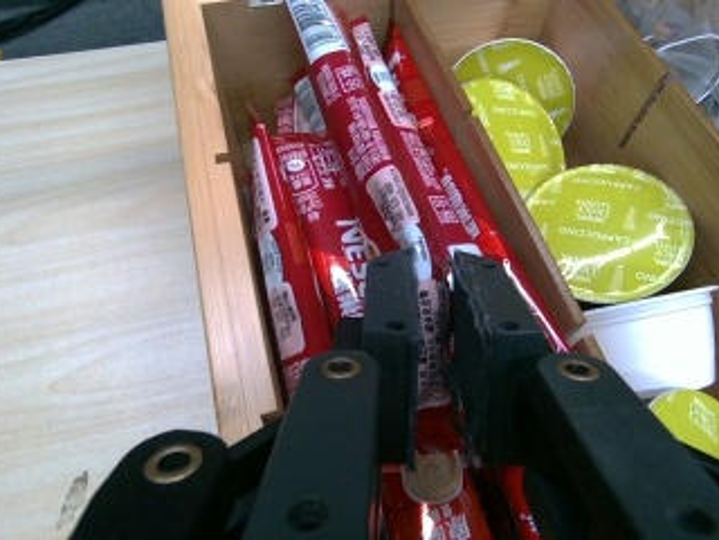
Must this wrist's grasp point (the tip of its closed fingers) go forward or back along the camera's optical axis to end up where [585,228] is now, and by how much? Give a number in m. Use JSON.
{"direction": "forward", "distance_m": 0.044}

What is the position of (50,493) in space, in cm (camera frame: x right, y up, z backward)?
(-9.8, -7.1, -16.1)

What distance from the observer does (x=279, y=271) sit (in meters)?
0.117

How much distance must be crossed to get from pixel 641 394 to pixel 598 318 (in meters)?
0.024

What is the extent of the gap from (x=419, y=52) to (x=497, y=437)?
132mm

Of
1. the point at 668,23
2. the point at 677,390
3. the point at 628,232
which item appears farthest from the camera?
the point at 668,23

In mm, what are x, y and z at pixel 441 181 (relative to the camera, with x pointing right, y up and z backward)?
(24, 26, -140)

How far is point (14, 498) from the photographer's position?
16.1cm

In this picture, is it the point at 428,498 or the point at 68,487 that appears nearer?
the point at 428,498

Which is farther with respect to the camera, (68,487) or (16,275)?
(16,275)

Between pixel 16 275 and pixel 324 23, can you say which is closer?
pixel 324 23

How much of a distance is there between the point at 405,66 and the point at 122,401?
152 mm

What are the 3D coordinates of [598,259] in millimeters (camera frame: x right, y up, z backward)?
(77, 3, -151)

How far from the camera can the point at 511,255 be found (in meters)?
0.124

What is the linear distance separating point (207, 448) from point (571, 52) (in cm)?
19.6

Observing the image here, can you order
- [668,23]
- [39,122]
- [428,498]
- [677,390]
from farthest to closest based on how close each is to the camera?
[39,122] → [668,23] → [677,390] → [428,498]

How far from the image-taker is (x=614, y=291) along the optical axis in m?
0.144

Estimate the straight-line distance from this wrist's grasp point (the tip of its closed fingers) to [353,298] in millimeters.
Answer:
19

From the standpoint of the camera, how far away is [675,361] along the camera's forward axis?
128 mm

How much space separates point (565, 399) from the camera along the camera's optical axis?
0.210 ft

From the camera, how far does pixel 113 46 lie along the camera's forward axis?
3.837 ft

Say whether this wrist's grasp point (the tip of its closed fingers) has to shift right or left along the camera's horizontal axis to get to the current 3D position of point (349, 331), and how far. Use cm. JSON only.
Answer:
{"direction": "left", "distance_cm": 1.9}

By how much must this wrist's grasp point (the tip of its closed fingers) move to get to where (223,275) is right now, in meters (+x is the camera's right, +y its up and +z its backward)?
(-0.048, 0.006, -0.002)

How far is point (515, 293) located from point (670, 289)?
107mm

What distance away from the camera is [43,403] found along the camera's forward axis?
0.175 m

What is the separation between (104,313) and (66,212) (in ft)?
0.178

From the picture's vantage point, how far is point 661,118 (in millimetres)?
153
